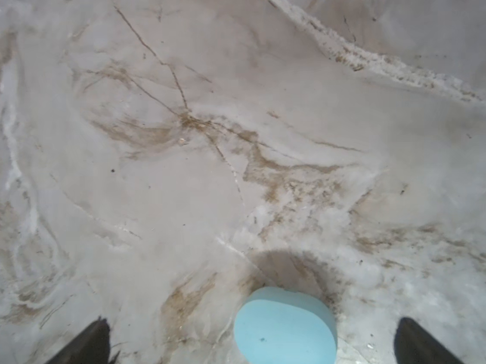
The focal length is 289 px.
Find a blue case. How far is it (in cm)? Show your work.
Location: (286, 335)
Edge pixels: (235, 320), (337, 345)
Apparent span = √((337 − 235)² + (345 − 320)²) = 105 px
Real span ≈ 5.9 cm
Depth = focal length × real span / apparent span = 289 × 5.9 / 105 = 16.2 cm
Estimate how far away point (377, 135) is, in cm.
16.5
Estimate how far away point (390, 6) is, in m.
0.159
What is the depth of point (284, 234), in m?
0.185
